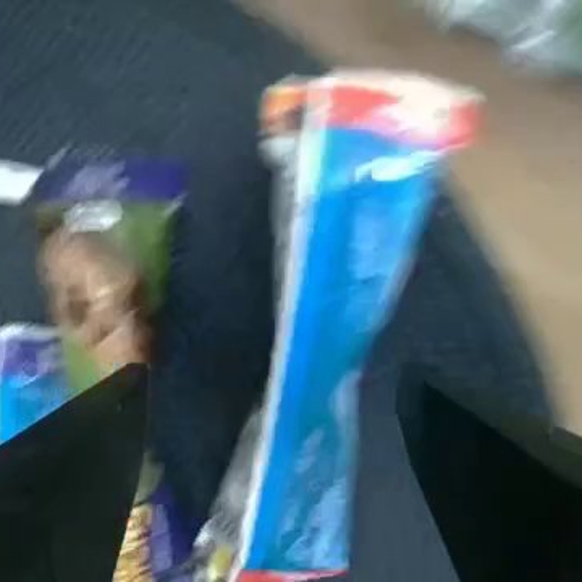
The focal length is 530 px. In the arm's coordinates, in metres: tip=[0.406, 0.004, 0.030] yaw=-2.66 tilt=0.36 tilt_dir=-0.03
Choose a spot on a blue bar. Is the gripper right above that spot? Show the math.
Blue bar: at (338, 307)
Going straight down, the gripper lands at: (280, 372)
Offset right in the image ~ 0.011 m
Offset up in the image ~ 0.015 m
Image right, in the arm's axes = (cos(yaw), sin(yaw)) = (cos(-2.66), sin(-2.66)) = (-0.886, -0.463)
Image up, in the arm's axes = (-sin(yaw), cos(yaw)) = (0.463, -0.886)
Move = offset right * image right + offset up * image up = 0.011 * (-0.886, -0.463) + 0.015 * (0.463, -0.886) = (-0.003, -0.018) m
Target = tip + move = (0.406, 0.004) + (-0.003, -0.018) = (0.403, -0.014) m
Distance to move = sqrt((-0.003)**2 + (-0.018)**2) = 0.018 m
Lined up (within 0.02 m)? 0.018 < 0.02, so yes
